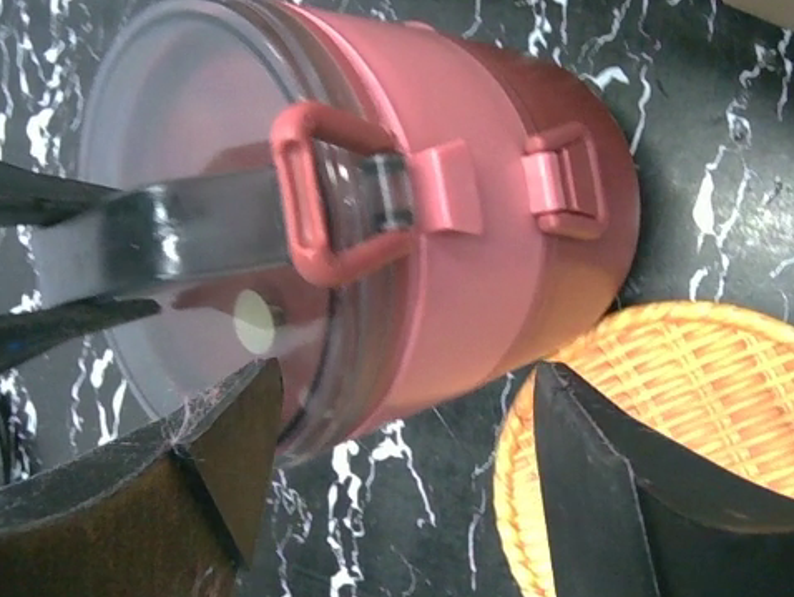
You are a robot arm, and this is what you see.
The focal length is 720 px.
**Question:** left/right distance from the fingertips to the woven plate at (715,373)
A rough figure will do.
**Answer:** From here, 5 inches right.

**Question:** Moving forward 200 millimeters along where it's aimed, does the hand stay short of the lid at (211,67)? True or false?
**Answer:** False.

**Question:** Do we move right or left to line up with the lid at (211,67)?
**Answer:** My answer: left.

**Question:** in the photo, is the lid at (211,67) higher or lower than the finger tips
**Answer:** In the photo, the lid at (211,67) appears higher than the finger tips.

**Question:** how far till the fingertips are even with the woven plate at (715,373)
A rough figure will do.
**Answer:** 3 inches ahead.

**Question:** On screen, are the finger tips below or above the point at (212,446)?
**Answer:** The finger tips appear above the point at (212,446) in the picture.

